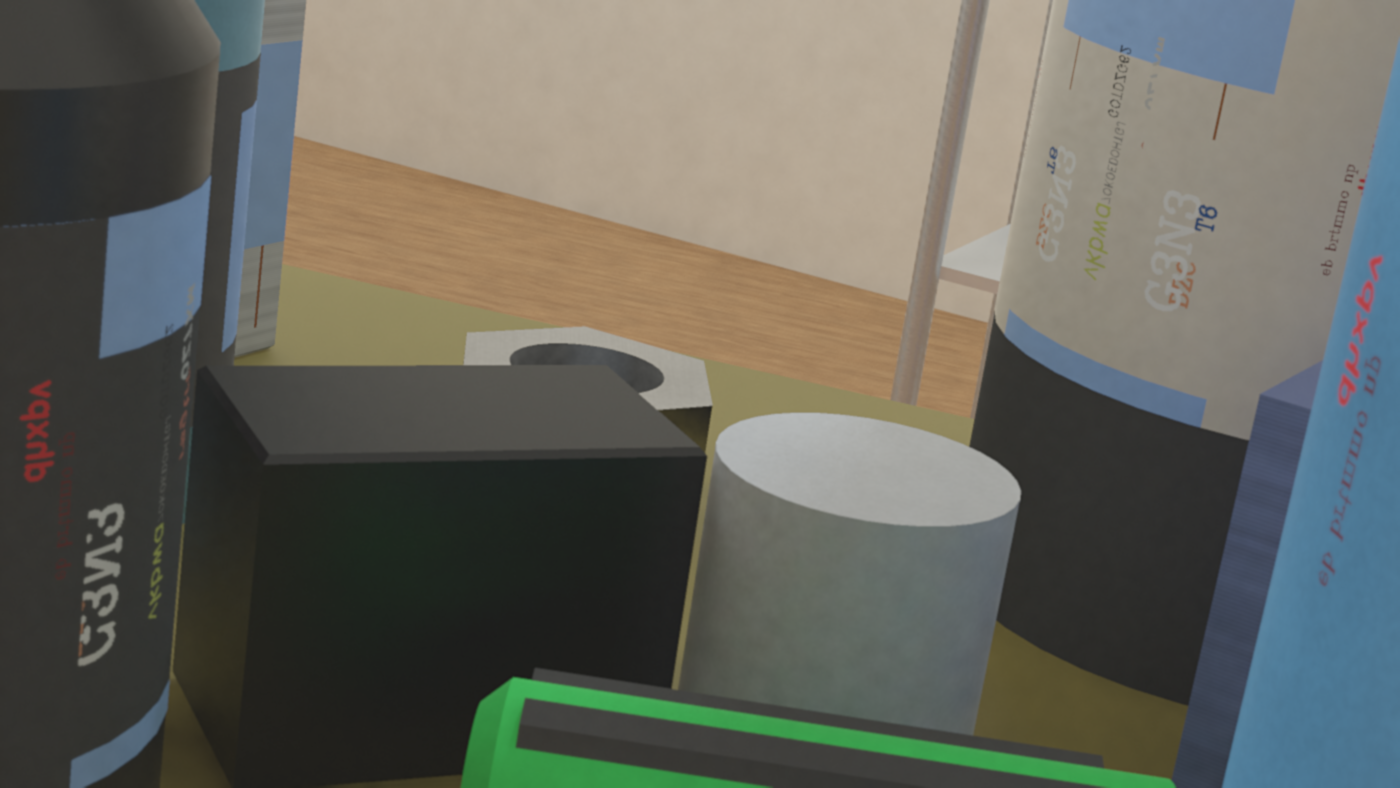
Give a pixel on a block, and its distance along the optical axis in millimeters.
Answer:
[418, 556], 274 millimeters

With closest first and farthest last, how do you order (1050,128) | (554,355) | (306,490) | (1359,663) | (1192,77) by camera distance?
(1359,663) → (306,490) → (1192,77) → (1050,128) → (554,355)

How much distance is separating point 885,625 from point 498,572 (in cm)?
4.5

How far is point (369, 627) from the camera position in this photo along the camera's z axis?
274mm

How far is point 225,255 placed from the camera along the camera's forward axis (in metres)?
0.340

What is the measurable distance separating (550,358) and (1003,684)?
96 millimetres

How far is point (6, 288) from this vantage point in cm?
21.6

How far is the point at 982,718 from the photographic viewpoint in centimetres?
32.4

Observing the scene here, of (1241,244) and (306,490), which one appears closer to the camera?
(306,490)

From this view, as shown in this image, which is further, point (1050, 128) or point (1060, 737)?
point (1050, 128)

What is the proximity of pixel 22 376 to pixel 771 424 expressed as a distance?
0.345 ft

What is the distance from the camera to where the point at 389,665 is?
0.277m

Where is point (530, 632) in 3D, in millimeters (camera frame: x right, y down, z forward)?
(-20, 28, 283)

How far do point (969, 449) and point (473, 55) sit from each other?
3905mm

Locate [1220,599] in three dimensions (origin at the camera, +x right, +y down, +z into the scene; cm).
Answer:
(6.1, 2.4, 28.2)

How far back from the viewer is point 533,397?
0.294 meters

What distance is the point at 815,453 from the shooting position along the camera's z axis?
11.40 inches

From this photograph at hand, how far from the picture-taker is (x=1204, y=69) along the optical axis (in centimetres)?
31.7
